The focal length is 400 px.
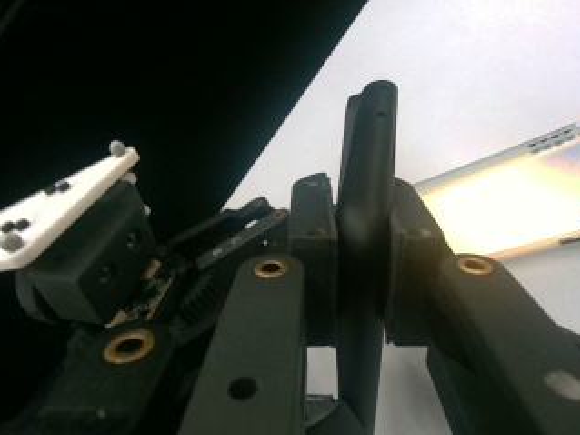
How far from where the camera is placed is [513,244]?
8.73 inches

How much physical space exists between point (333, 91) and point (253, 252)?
1.061 feet

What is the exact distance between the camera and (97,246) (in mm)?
154

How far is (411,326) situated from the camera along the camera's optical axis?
0.084 meters

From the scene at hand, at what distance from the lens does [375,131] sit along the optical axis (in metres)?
0.099

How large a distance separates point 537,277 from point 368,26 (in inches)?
14.96

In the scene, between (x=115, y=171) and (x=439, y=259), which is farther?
(x=115, y=171)

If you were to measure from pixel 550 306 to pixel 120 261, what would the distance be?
20.6 cm

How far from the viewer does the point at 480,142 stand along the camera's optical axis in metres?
0.273

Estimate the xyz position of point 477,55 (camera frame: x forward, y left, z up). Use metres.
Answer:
(0.316, -0.156, 0.135)

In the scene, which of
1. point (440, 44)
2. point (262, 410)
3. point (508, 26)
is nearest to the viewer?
point (262, 410)

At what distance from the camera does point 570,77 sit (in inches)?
9.63

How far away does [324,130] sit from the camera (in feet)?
1.416

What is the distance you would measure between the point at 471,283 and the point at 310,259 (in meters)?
0.031

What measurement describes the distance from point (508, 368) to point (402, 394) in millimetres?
203

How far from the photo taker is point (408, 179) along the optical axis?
308mm

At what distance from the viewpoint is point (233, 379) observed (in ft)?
0.171

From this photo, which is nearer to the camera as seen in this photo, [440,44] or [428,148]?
[428,148]

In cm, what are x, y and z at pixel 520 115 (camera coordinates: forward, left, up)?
(25.9, -15.9, 7.0)

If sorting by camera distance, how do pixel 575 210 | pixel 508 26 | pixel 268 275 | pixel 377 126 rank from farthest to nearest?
pixel 508 26 → pixel 575 210 → pixel 377 126 → pixel 268 275

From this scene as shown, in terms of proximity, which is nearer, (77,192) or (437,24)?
(77,192)

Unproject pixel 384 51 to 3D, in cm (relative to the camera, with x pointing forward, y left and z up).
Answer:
(42.1, -10.3, 18.0)

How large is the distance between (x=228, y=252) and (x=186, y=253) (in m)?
0.025
